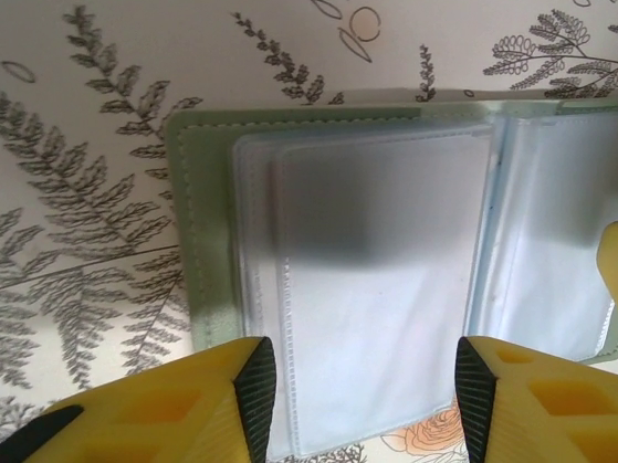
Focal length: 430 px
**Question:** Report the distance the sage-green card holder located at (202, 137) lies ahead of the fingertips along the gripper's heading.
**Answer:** About 20 millimetres.

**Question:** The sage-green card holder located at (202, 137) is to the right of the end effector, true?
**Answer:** no

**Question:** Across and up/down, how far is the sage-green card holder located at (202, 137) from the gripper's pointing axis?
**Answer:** 35 millimetres to the left / 43 millimetres up.

